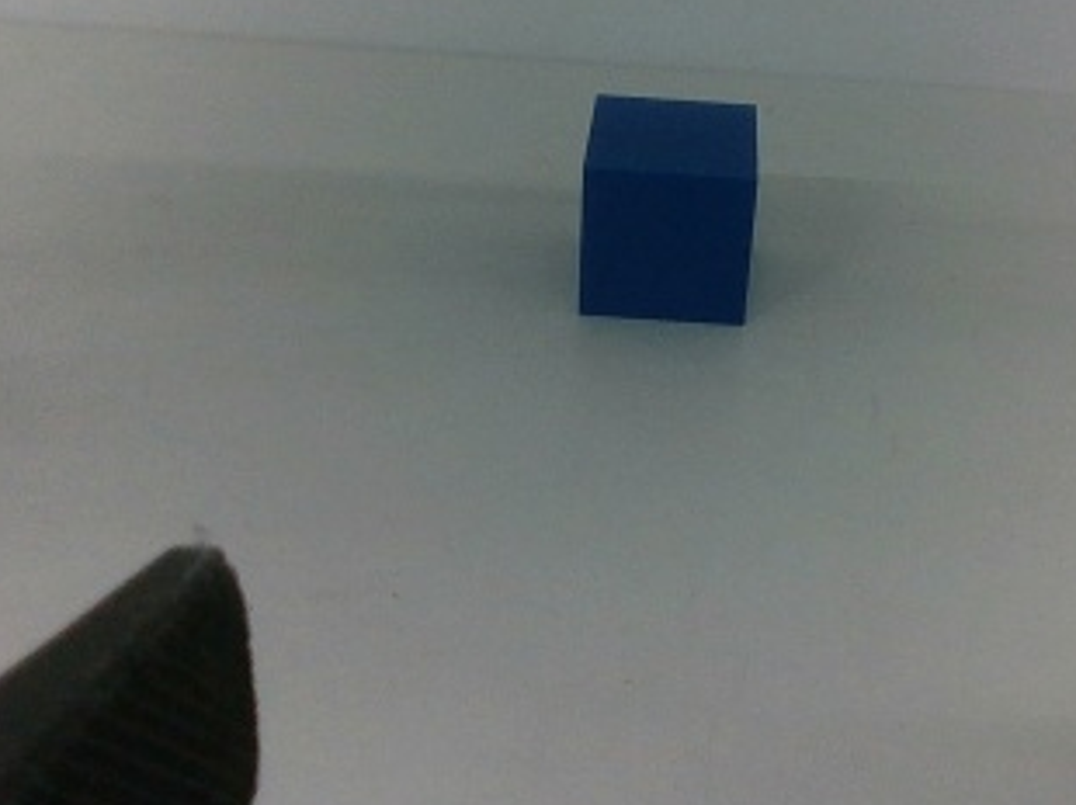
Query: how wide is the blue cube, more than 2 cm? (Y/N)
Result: Y
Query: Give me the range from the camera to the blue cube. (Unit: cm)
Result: 45.6
